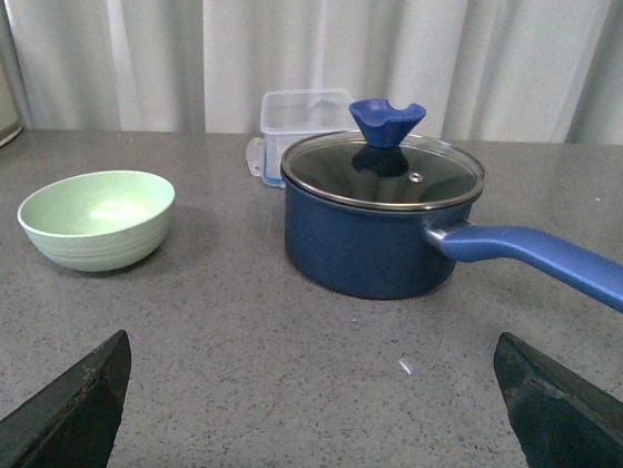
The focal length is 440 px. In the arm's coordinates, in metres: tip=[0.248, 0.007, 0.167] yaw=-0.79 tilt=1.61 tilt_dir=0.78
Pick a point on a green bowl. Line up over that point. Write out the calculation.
Green bowl: pixel (95, 222)
Spot straight below the gripper: below the picture
Gap right in the picture ≈ -0.186 m
Gap up in the picture ≈ 0.325 m
Picture right, in the arm's axes = (cos(yaw), sin(yaw)) = (cos(-0.79), sin(-0.79)) = (0.704, -0.710)
Picture up, in the arm's axes = (-sin(yaw), cos(yaw)) = (0.710, 0.704)
Move = gap right * picture right + gap up * picture up = -0.186 * (0.704, -0.710) + 0.325 * (0.710, 0.704) = (0.100, 0.361) m
Goal = tip + move = (0.248, 0.007) + (0.100, 0.361) = (0.348, 0.368) m
Distance to move = sqrt(0.100^2 + 0.361^2) = 0.375 m
Lined up before the move (within 0.02 m)? 0.375 >= 0.02, so no
